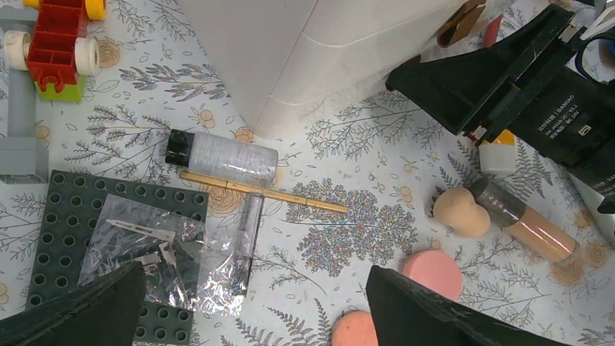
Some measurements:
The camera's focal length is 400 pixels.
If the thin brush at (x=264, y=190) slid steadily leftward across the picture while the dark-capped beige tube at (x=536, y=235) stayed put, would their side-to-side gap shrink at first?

no

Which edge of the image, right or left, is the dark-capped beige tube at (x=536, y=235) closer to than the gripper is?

right

